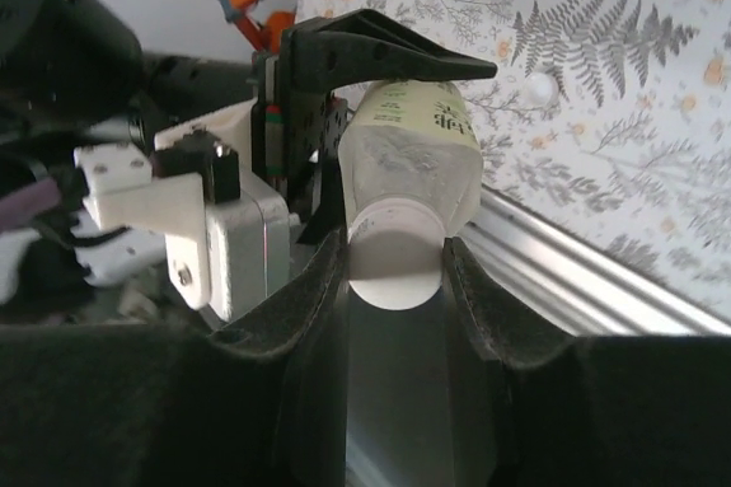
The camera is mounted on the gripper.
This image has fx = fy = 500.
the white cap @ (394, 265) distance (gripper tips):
9 millimeters
